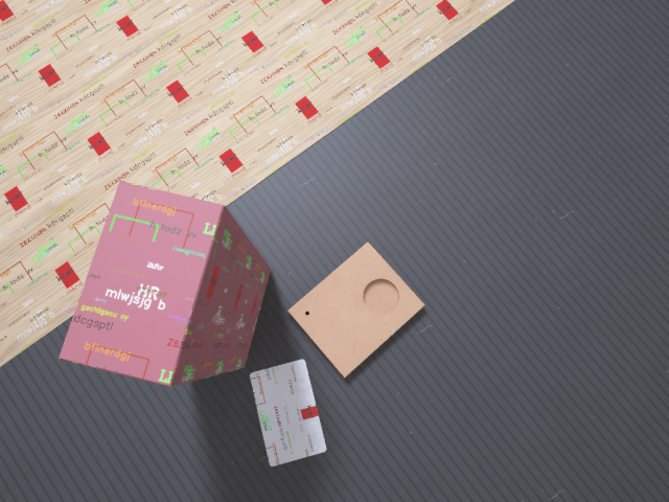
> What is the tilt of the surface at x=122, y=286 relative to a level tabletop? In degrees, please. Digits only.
0
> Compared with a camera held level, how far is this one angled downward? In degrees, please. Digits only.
79
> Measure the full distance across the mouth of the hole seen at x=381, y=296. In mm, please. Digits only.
35
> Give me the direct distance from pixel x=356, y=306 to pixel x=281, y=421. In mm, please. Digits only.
127
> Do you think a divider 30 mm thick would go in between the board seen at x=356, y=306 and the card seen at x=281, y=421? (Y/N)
N
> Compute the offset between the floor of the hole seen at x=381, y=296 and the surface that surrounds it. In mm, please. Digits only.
6
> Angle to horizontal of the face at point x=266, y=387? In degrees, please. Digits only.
0
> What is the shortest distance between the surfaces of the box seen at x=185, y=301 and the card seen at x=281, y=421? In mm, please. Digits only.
8
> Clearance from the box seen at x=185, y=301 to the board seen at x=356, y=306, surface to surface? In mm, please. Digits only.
27
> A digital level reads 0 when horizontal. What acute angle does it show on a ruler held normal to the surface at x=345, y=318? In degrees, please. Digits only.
90
